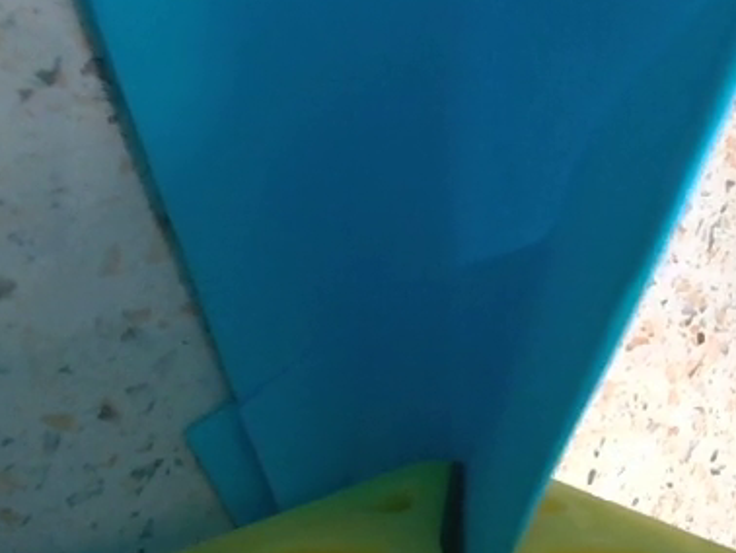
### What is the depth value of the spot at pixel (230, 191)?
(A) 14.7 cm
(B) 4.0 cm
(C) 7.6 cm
(C)

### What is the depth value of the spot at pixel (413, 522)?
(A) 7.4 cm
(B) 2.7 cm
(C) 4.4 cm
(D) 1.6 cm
(A)

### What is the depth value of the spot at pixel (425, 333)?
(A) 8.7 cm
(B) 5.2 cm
(A)

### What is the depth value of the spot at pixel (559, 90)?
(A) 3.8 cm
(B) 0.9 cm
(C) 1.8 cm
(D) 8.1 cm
(D)

